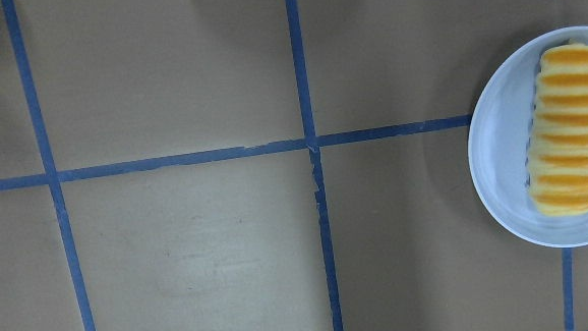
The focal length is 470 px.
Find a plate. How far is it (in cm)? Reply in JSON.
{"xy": [501, 124], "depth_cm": 44.6}
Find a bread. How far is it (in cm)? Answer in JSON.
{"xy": [566, 151], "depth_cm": 41.2}
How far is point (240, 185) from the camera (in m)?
0.44
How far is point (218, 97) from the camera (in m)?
0.43
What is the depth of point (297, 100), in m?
0.43
